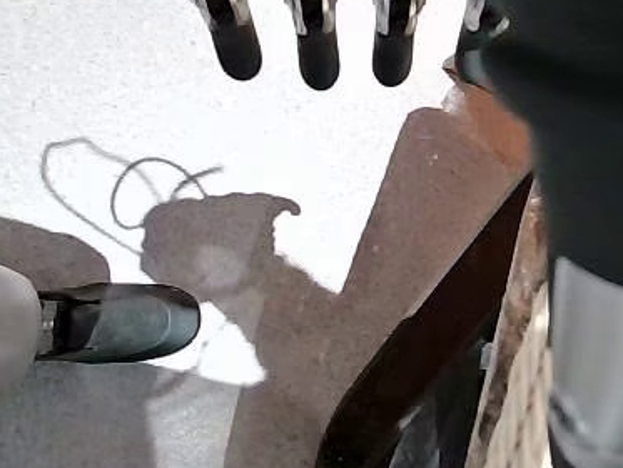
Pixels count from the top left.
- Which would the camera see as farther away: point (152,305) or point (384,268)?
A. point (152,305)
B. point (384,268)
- B. point (384,268)
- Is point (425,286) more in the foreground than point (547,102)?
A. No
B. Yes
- A. No
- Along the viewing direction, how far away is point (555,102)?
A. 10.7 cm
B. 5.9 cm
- B. 5.9 cm
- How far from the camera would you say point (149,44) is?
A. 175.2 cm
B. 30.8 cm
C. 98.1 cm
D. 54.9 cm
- D. 54.9 cm
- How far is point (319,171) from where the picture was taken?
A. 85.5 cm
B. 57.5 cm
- B. 57.5 cm
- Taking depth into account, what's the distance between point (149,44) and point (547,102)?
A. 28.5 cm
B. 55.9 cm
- B. 55.9 cm
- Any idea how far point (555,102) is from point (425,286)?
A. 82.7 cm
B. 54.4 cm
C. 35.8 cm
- B. 54.4 cm
